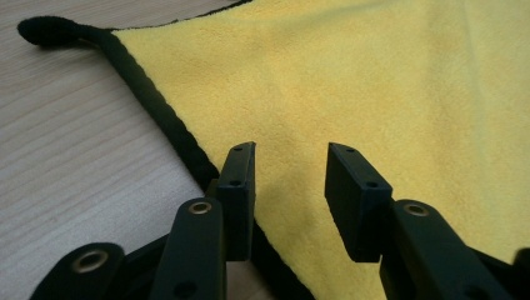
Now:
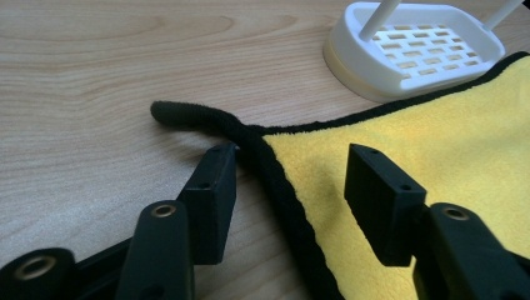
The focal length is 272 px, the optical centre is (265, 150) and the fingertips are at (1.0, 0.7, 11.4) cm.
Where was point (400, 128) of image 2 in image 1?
[257, 13]
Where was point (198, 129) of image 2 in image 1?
[71, 45]
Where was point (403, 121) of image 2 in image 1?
[258, 7]
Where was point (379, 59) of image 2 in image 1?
out of view
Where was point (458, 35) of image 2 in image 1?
out of view
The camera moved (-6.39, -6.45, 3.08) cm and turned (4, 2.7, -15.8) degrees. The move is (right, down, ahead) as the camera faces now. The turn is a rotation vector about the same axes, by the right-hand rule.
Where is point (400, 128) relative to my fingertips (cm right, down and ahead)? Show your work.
Match in image 1: (257, 13)
Lens distortion: small
Without the rotation = (257, 13) rotated by (-4, -2.7, 15.8) degrees = (279, 37)
Shift in x = 279 − 400 = -121 px
Pixels from centre = 279 − 265 = 14 px
Depth = (focal length × move right − pixels from centre × move ahead) / shift = (272 × (-6.39) − 14 × 3.08) / (-121) = (-1738.08 − 43.12) / (-121) = -1781.2 / (-121) = 14.7 cm
Right of the camera = (x − centre x) × depth / focal length = (400 − 265) × 14.7 / 272 = 7.3 cm
Down from the camera = (y − centre y) × depth / focal length = (128 − 150) × 14.7 / 272 = -1.2 cm
Offset = (right, down, depth) − fingertips = (7.3, -1.2, 14.7) − (1.0, 0.7, 11.4) = (6.3, -1.9, 3.3) cm
Between the fingers? no
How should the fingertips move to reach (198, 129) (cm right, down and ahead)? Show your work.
Match in image 1: (71, 45)
Lens distortion: small
Without the rotation = (71, 45) rotated by (-4, -2.7, 15.8) degrees = (92, 13)
Shift in y = 13 − 129 = -116 px
Pixels from centre = 13 − 150 = -137 px
Depth = (focal length × move down − pixels from centre × move ahead) / shift = (272 × (-6.45) − (-137) × 3.08) / (-116) = (-1754.4 − (-421.96)) / (-116) = -1332.44 / (-116) = 11.5 cm
Right of the camera = (x − centre x) × depth / focal length = (198 − 265) × 11.5 / 272 = -2.8 cm
Down from the camera = (y − centre y) × depth / focal length = (129 − 150) × 11.5 / 272 = -0.9 cm
Offset = (right, down, depth) − fingertips = (-2.8, -0.9, 11.5) − (1.0, 0.7, 11.4) = (-3.8, -1.6, 0.1) cm
Between the fingers? maybe
